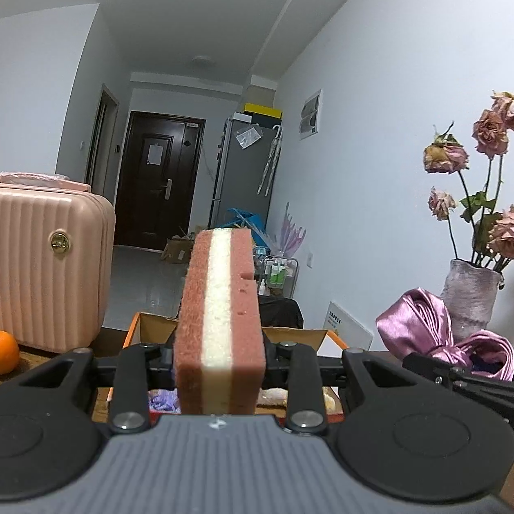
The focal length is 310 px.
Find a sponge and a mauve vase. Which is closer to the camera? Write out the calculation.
Sponge: at (219, 361), depth ≈ 9.4 cm
Mauve vase: at (469, 293), depth ≈ 43.9 cm
Depths: 9.4 < 43.9
Answer: sponge
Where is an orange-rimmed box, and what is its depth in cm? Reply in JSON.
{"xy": [151, 328], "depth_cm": 46.7}
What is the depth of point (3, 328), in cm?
36.7
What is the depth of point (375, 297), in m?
1.145
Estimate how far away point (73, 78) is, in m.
2.137
